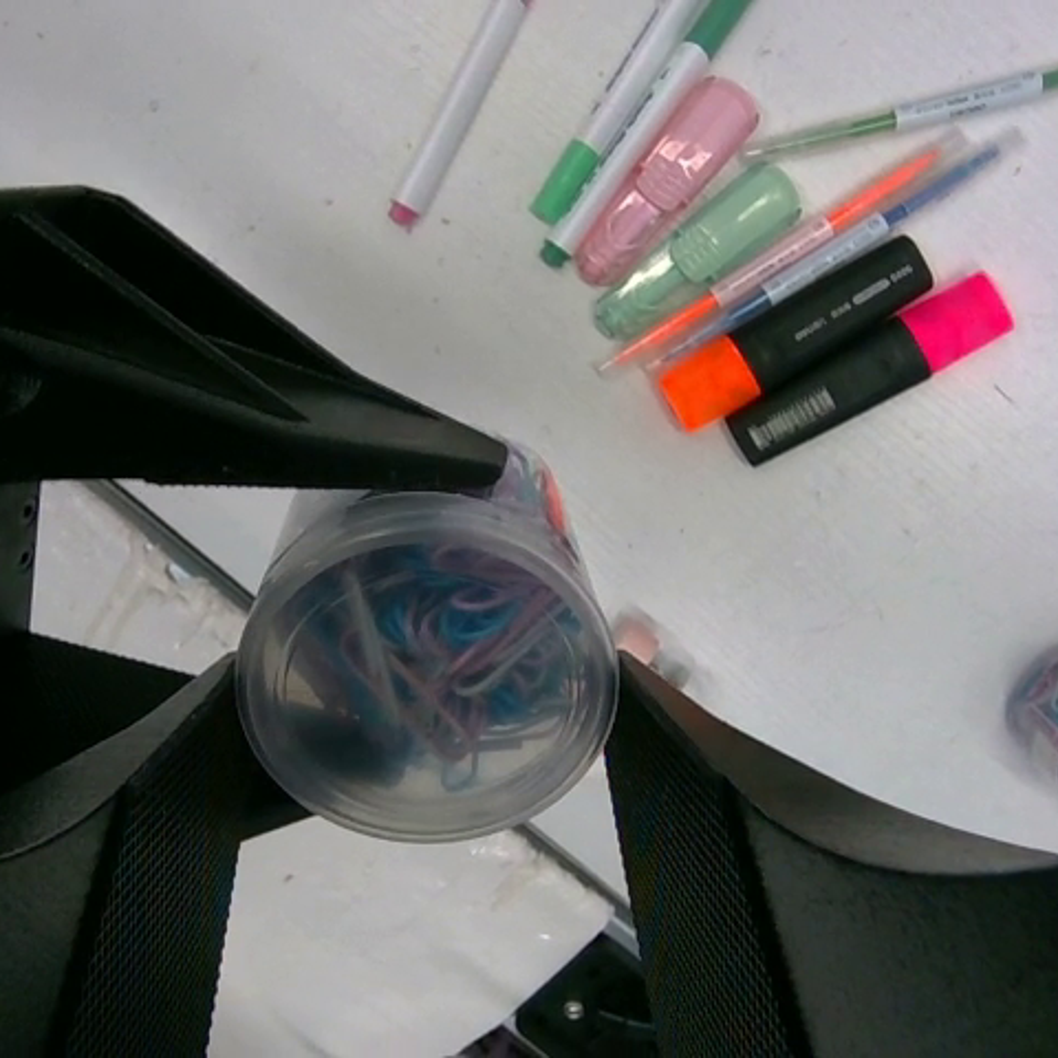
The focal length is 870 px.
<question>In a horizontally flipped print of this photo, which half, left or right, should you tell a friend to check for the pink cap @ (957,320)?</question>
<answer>left</answer>
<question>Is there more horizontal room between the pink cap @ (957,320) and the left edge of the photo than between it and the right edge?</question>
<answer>yes</answer>
